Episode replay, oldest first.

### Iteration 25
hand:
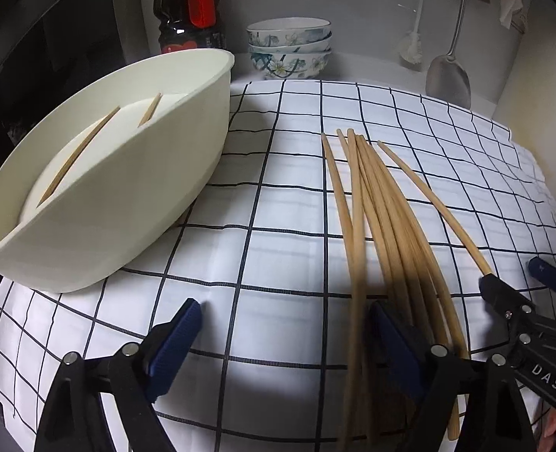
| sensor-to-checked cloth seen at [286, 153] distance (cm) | 19.1 |
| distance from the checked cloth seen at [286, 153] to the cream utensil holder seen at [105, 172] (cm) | 14.5 |
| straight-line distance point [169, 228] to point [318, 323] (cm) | 11.1 |

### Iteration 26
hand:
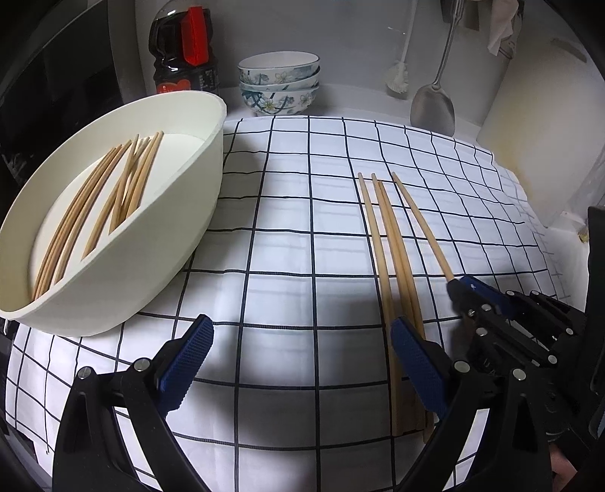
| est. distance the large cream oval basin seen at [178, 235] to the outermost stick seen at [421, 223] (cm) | 20.5 |
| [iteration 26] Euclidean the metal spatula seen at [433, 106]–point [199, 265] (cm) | 39.1 |
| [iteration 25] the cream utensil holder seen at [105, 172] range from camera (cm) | 7.3 |
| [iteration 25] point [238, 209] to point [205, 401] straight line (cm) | 11.7 |
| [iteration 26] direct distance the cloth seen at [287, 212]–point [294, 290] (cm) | 7.2 |
